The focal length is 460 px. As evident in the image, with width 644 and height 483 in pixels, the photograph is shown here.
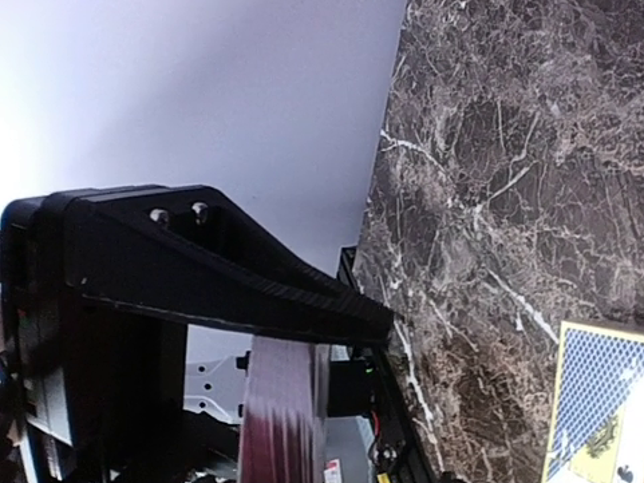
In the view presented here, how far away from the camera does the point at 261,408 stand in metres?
0.074

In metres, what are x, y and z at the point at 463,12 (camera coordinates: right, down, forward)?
(0.110, -0.183, 0.322)

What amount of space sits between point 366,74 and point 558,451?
1.467 ft

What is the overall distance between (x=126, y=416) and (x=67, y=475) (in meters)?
0.030

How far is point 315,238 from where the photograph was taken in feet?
2.026

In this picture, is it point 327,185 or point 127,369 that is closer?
point 127,369

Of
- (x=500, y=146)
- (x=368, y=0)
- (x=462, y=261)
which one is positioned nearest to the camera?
(x=500, y=146)

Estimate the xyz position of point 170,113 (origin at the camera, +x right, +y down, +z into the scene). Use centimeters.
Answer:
(-17.4, -14.8, 49.5)

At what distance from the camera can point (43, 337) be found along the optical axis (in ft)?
0.331

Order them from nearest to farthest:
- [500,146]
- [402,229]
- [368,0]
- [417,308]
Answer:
[500,146] < [417,308] < [402,229] < [368,0]

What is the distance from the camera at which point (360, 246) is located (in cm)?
56.5

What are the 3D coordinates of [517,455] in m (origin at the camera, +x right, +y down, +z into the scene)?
(0.120, 0.131, 0.243)

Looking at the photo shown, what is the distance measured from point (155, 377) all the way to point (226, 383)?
0.281 meters

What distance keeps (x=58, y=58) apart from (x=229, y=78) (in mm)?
202

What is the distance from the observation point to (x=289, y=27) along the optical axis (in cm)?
47.2

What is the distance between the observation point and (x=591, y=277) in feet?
0.656

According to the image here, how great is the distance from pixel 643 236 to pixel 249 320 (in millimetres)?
173

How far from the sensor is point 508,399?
26.0 centimetres

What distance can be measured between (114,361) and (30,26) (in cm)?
47.6

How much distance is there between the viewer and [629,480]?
0.453 feet

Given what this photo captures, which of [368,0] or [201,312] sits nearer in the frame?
[201,312]

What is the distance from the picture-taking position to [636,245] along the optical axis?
6.75 inches

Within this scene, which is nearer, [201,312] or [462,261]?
[201,312]
